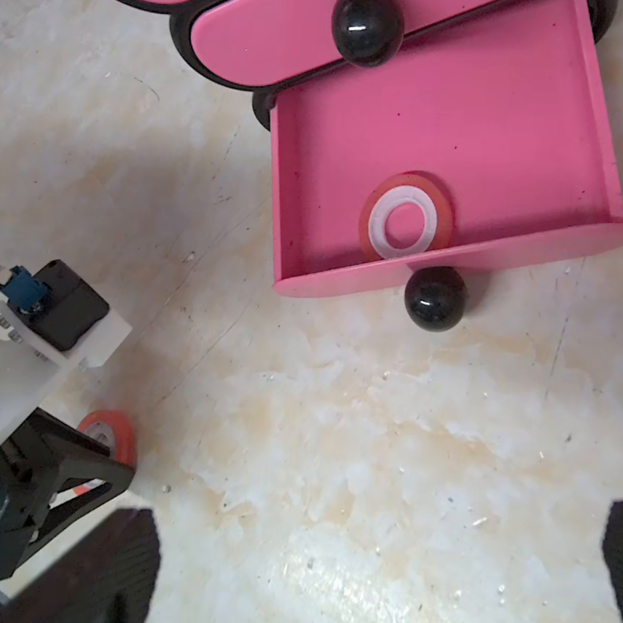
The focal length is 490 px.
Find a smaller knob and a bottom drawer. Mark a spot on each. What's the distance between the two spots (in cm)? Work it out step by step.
Smaller knob: at (367, 18), depth ~ 19.7 cm
Bottom drawer: at (484, 112), depth ~ 27.3 cm
Gap in the image plane ~ 6.5 cm
Depth gap = 27.3 - 19.7 = 7.6 cm
Total distance = sqrt(gap in the image plane**2 + depth gap**2) = sqrt(6.5**2 + 7.6**2) = 10.0 cm
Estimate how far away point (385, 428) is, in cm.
26.2
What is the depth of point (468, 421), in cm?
24.5
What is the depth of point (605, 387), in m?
0.224
